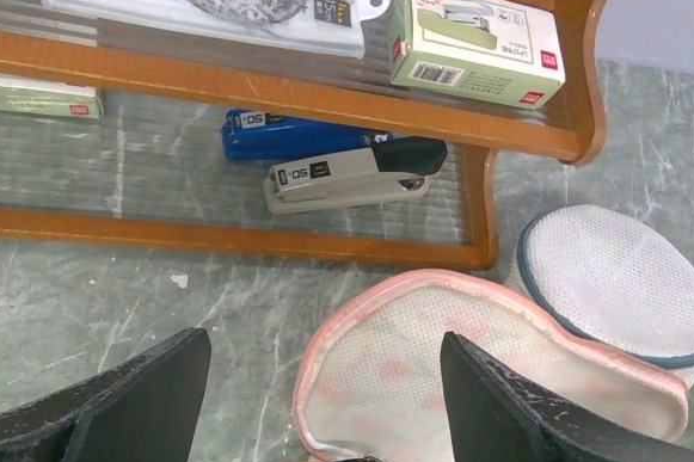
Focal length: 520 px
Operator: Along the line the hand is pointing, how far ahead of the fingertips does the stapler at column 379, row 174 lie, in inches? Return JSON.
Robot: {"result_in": 9.7}
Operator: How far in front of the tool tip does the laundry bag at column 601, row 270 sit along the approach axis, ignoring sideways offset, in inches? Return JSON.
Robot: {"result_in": 7.3}
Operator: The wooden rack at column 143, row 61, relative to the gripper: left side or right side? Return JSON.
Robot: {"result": "left"}
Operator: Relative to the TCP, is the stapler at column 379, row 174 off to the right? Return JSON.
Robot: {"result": true}
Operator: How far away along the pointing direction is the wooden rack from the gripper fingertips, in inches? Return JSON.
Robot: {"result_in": 7.0}
